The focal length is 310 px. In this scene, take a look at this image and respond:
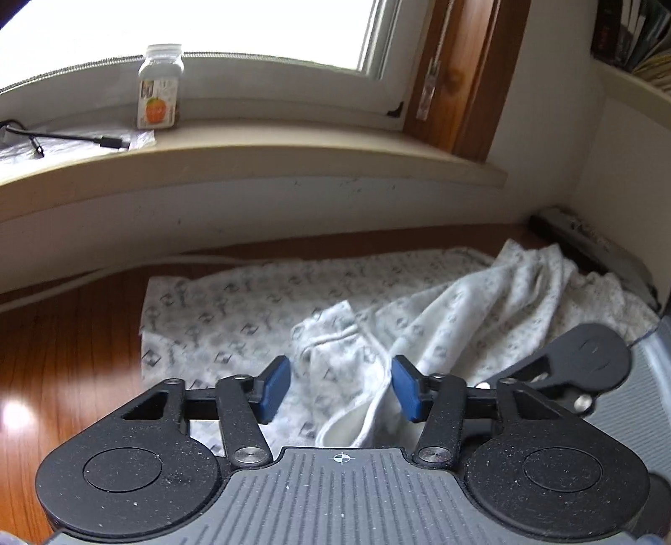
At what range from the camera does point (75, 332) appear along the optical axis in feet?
0.552

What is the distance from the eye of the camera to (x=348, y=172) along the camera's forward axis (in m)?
0.269

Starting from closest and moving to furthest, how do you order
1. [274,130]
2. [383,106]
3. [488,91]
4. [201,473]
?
[201,473], [274,130], [488,91], [383,106]

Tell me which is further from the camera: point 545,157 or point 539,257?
point 545,157

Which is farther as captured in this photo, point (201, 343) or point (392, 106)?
point (392, 106)

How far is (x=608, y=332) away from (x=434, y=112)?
36.4cm

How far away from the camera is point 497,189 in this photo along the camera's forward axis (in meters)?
0.474

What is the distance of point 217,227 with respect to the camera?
274 mm

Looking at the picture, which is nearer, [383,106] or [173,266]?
[173,266]

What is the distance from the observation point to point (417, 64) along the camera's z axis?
361 millimetres

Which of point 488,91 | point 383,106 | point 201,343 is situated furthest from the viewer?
point 383,106

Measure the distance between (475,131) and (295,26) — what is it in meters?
0.267

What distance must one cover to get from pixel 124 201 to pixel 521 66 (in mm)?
539

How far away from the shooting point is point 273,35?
0.281 metres

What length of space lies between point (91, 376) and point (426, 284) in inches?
11.86

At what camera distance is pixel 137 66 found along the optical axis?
0.203 metres

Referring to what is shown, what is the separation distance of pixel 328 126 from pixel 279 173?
0.467 ft

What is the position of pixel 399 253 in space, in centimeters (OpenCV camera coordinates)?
(6.2, -3.6, 33.9)

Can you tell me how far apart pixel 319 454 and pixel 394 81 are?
44.9 centimetres

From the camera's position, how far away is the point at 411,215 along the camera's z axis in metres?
0.405

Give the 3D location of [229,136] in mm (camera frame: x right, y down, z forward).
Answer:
(-91, -119, 221)

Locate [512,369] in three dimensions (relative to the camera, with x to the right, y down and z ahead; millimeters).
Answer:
(80, 40, 130)

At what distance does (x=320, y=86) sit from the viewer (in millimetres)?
327
